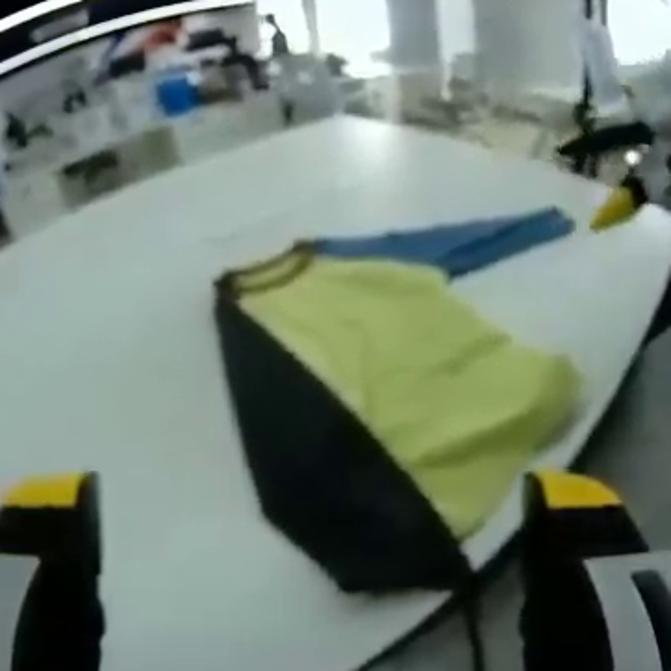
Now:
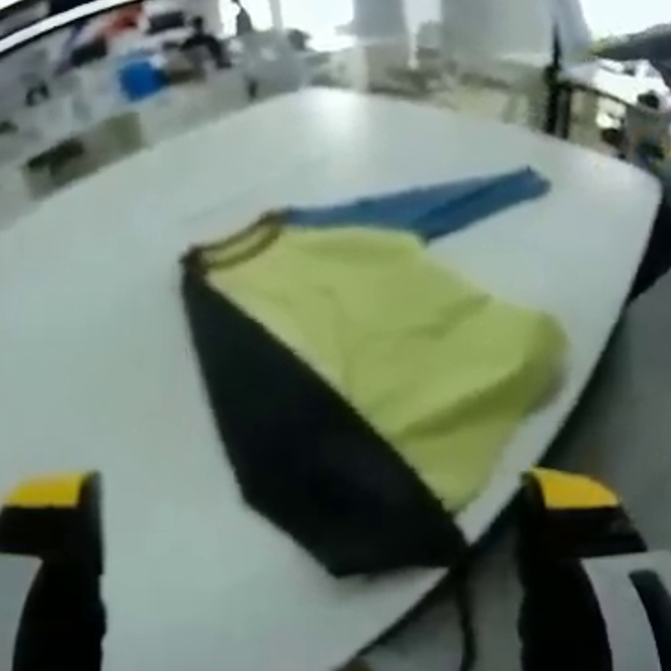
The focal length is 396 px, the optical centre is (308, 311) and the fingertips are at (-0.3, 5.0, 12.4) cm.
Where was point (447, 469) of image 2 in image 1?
[457, 499]
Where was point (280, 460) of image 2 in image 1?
[301, 481]
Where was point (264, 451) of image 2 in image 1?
[284, 470]
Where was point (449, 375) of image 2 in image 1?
[465, 410]
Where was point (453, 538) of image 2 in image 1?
[459, 563]
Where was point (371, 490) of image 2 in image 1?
[386, 515]
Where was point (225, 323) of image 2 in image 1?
[255, 347]
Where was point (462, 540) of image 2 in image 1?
[467, 566]
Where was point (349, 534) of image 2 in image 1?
[360, 554]
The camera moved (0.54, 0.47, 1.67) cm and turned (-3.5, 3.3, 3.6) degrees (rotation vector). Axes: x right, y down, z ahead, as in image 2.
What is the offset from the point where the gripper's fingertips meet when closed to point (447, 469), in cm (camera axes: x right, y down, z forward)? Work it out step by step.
Match in image 1: (457, 499)
Lens distortion: too large to triangulate
Estimated depth ≈ 25.7 cm
Right of the camera ≈ 10.1 cm
Down from the camera ≈ 11.4 cm
Offset = (right, down, depth) − fingertips = (10.1, 11.4, 25.7) − (-0.3, 5.0, 12.4) = (10.4, 6.4, 13.3) cm
Would closing now pinch that exact spot? no
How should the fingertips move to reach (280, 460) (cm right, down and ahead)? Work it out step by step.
Match in image 1: (301, 481)
Lens distortion: small
Without the rotation = (301, 481) rotated by (3.5, -3.3, -3.6) degrees = (288, 454)
Shift in x = 288 − 280 = 8 px, too small to triangulate
Estimated depth ≈ 26.7 cm
Right of the camera ≈ -2.0 cm
Down from the camera ≈ 10.6 cm
Offset = (right, down, depth) − fingertips = (-2.0, 10.6, 26.7) − (-0.3, 5.0, 12.4) = (-1.7, 5.6, 14.3) cm
Would closing now pinch that exact spot? no
